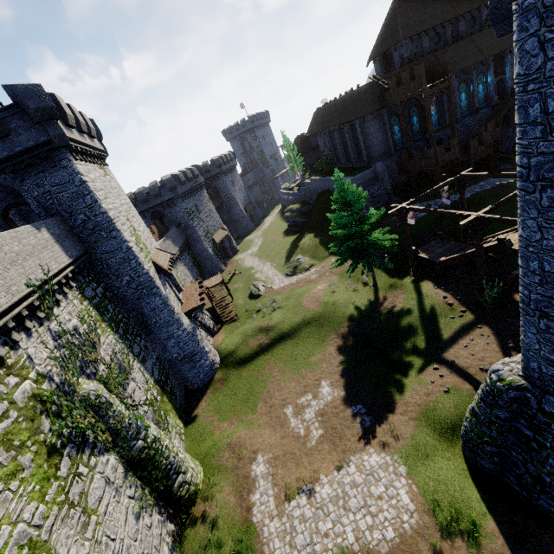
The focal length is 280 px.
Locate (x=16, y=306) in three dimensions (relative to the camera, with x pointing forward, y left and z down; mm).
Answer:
(11023, 10352, 1188)

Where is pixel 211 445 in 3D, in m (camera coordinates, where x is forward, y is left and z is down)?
(17.78, 4.20, 10.81)

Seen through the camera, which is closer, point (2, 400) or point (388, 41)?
point (2, 400)

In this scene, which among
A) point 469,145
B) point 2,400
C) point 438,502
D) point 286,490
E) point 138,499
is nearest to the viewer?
point 2,400

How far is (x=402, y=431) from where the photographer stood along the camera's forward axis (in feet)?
47.0

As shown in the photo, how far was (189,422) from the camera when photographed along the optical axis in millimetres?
20797

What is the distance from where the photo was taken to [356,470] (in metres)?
13.5

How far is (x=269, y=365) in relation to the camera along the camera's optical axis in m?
23.5

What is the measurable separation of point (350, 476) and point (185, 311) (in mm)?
16906

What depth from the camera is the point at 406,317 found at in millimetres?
20672

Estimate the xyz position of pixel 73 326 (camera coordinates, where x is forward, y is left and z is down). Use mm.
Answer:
(14305, 10527, 2570)

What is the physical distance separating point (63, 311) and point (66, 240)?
531cm

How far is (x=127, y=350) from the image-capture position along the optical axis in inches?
703

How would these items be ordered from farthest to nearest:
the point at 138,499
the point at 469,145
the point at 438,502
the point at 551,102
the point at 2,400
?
1. the point at 469,145
2. the point at 138,499
3. the point at 438,502
4. the point at 2,400
5. the point at 551,102

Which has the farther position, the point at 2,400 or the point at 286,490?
the point at 286,490

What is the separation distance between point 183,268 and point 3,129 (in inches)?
1013

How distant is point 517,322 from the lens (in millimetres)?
16969

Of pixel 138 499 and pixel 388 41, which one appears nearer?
pixel 138 499

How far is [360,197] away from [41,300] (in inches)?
840

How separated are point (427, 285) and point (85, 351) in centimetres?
2372

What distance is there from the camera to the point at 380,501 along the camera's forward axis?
39.6ft

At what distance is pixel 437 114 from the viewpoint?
36781 mm

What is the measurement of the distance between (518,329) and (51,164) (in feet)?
98.3
